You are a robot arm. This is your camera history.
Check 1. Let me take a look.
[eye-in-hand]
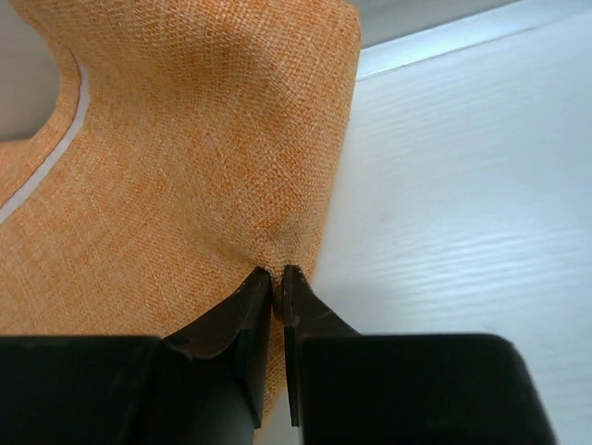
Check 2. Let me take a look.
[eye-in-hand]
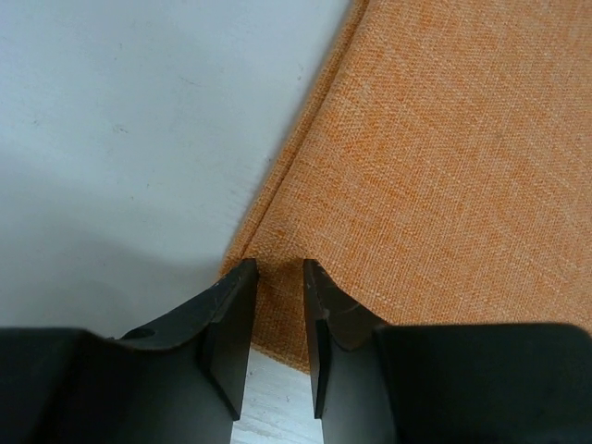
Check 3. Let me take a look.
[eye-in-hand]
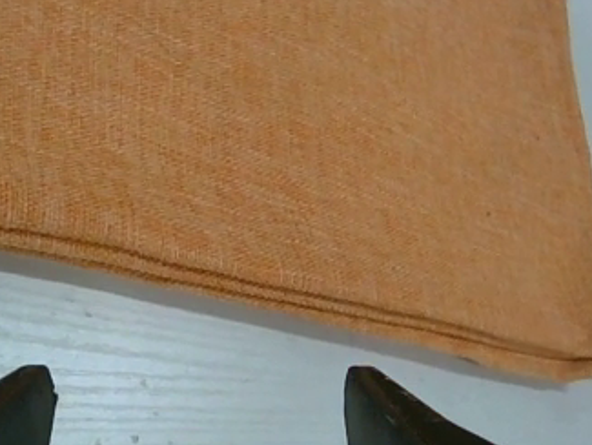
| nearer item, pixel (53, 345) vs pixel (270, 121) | pixel (53, 345) |
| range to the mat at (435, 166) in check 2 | 0.169 m |
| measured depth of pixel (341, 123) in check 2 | 0.158 m |
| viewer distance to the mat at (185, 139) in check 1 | 0.175 m |
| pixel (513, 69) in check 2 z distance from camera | 0.183 m |
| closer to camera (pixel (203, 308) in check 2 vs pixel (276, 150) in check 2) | pixel (203, 308) in check 2 |
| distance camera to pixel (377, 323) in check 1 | 0.173 m |
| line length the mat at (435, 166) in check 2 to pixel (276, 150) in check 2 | 0.074 m |
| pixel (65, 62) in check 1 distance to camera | 0.196 m |
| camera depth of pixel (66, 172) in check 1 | 0.198 m |
